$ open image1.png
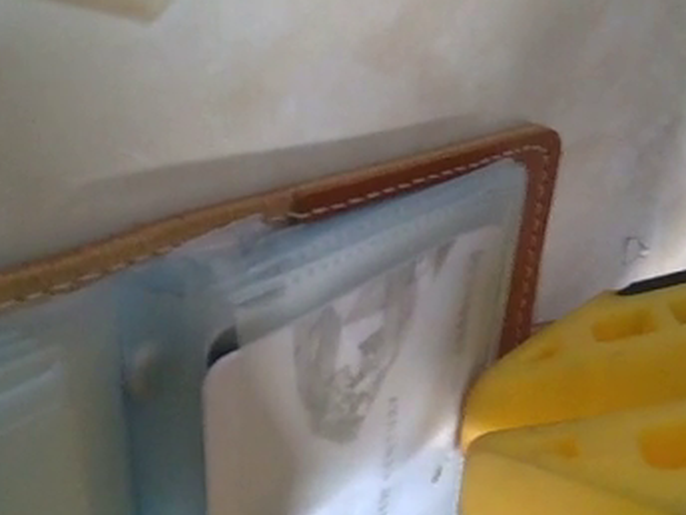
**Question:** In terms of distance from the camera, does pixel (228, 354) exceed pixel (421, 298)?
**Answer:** no

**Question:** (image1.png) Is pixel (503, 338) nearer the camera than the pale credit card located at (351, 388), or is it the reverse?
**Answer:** the pale credit card located at (351, 388)

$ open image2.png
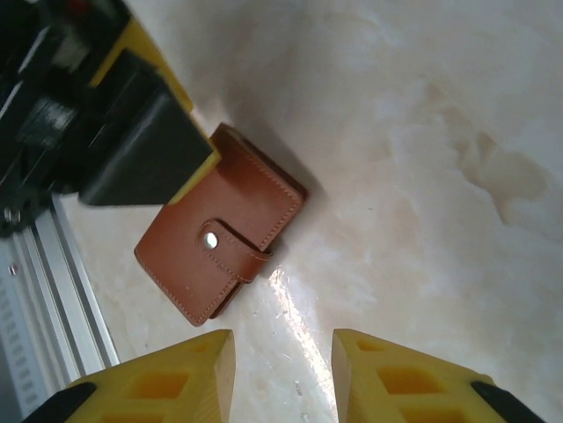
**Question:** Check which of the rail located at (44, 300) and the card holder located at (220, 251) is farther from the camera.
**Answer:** the rail

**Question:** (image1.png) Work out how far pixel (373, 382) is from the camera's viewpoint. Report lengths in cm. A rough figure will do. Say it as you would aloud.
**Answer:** ten centimetres

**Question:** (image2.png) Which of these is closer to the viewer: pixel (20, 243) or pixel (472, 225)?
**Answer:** pixel (472, 225)

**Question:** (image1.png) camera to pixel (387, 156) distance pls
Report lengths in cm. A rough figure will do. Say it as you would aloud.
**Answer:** eleven centimetres

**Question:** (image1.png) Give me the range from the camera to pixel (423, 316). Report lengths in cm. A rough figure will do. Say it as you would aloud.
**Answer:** eleven centimetres

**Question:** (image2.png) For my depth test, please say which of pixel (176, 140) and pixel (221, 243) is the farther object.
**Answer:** pixel (221, 243)

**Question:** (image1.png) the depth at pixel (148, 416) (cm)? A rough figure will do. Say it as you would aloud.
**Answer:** eight centimetres

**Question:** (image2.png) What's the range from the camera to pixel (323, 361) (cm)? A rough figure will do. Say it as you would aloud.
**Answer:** twenty centimetres

